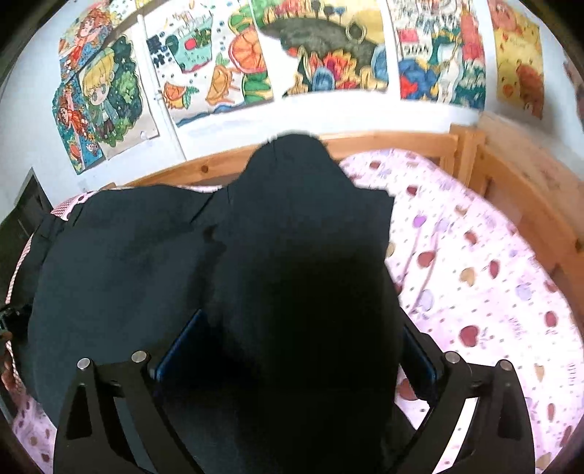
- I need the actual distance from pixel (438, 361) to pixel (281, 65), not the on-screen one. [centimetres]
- Roughly 51.0 centimetres.
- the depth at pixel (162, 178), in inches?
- Roughly 18.9 inches.
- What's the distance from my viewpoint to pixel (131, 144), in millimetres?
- Roughly 466 millimetres.
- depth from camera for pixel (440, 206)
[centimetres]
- Roughly 20.7 centimetres.
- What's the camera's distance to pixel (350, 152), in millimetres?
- Roughly 408 millimetres.
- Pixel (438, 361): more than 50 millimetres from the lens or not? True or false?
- True.
